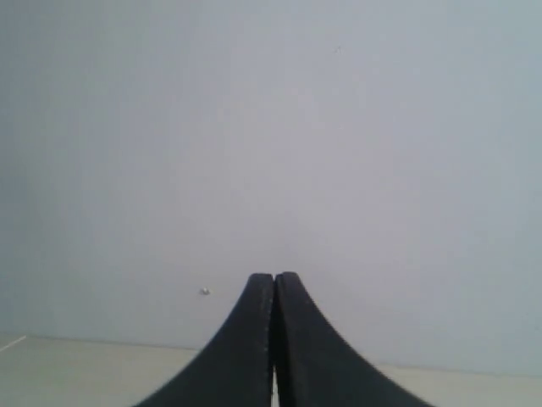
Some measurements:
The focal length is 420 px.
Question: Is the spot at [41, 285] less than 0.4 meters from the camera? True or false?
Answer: False

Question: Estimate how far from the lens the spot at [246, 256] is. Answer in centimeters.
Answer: 76.4

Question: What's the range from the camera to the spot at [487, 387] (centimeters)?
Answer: 64.5

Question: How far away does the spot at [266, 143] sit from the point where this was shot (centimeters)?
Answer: 70.8

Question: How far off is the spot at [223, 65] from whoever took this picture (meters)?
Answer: 0.699

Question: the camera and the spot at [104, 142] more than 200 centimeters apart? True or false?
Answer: False

